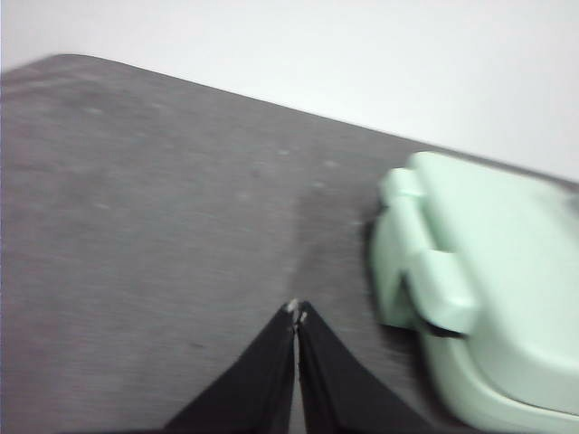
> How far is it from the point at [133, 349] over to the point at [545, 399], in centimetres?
Straight line: 22.2 centimetres.
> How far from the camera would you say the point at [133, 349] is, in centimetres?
I'd say 23.9 centimetres.
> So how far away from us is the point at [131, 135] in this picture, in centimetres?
About 46.1 centimetres from the camera.
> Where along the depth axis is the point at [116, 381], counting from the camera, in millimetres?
Maybe 221 millimetres.
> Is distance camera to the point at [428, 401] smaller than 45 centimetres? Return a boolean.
true
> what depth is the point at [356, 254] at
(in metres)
It's roughly 0.380 metres from the lens.
